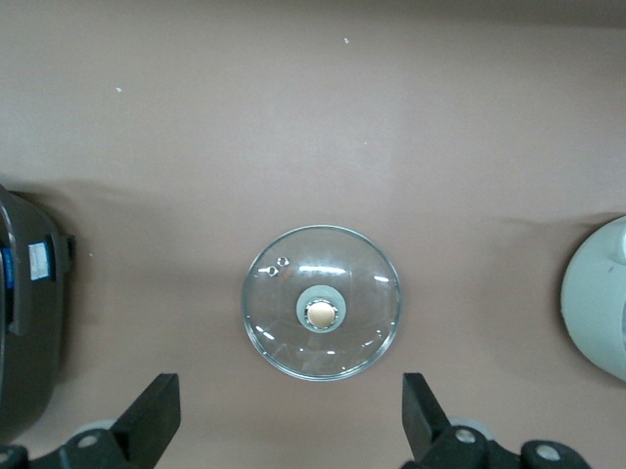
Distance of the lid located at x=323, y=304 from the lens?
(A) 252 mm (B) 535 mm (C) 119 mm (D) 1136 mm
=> B
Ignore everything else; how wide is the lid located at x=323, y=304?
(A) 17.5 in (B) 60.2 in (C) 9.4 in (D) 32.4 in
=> C
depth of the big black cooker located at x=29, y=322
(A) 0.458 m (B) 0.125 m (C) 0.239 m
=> A
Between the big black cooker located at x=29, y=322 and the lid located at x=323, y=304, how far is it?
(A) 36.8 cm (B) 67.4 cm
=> A
